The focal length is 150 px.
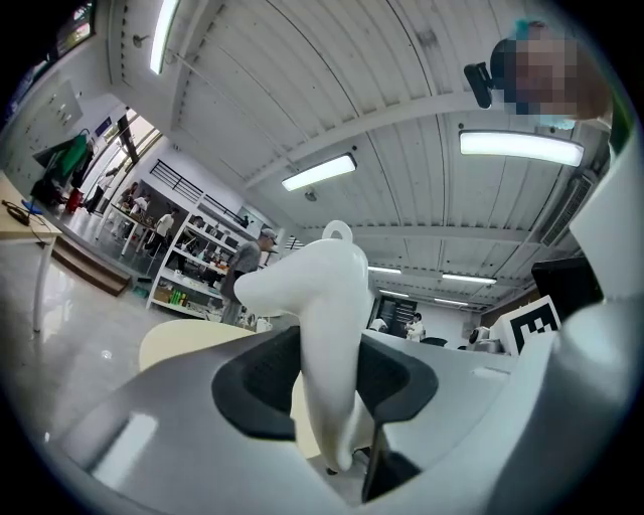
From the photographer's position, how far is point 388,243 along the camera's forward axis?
3300mm

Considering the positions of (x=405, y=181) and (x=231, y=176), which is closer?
(x=405, y=181)

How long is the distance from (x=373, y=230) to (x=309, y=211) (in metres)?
1.460

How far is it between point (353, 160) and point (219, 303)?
10.992ft

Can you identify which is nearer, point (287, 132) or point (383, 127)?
point (383, 127)

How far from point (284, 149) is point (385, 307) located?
6.229 metres

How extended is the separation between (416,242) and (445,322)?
155.12 inches

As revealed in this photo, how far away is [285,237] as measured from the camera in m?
3.867

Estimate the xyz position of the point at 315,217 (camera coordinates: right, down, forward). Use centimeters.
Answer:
(-11.2, -83.9, 347.1)

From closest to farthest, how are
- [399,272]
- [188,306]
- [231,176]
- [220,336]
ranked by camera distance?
[220,336]
[188,306]
[231,176]
[399,272]

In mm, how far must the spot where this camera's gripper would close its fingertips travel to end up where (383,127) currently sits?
1848

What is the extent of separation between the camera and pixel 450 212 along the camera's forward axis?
70.57 inches

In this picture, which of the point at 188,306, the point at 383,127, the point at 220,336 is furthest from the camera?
the point at 188,306

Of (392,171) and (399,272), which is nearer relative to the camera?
(392,171)

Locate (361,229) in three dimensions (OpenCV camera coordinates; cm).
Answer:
(85.3, -49.0, 302.8)

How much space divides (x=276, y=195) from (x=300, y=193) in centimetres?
67.7

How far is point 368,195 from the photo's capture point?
87.39 inches

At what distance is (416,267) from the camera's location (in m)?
3.795

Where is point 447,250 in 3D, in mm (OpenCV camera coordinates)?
(2643, -54, 2609)

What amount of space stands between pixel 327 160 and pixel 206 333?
182.7 cm

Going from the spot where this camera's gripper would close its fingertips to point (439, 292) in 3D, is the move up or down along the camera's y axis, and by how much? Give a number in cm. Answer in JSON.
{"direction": "down", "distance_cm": 129.7}

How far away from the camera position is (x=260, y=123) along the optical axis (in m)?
1.560

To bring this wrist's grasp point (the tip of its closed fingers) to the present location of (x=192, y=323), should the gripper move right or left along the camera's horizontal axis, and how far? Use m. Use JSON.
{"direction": "left", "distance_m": 0.751}

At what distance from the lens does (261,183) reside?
287.1 cm

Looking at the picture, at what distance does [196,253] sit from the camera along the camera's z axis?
82.18 inches

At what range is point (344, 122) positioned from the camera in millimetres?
1302

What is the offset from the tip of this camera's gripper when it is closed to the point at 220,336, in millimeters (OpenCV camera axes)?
(-590, 434, 618)
